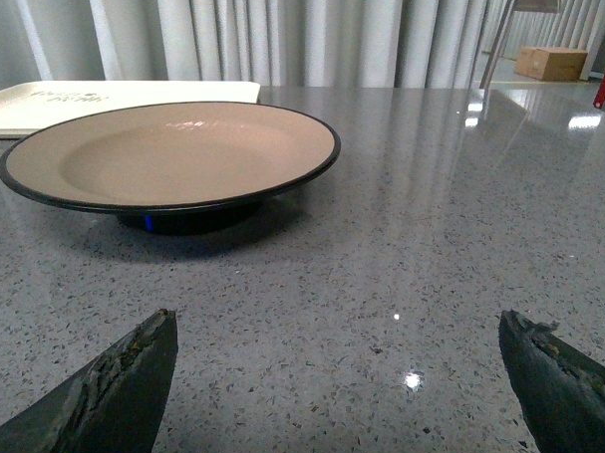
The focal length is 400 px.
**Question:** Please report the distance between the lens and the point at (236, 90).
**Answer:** Approximately 63.6 cm

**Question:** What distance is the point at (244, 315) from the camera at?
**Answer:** Approximately 20.0 cm

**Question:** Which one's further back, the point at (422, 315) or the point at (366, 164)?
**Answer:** The point at (366, 164)

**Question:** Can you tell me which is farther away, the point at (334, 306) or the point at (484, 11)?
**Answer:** The point at (484, 11)

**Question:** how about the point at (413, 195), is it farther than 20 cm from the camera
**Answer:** Yes

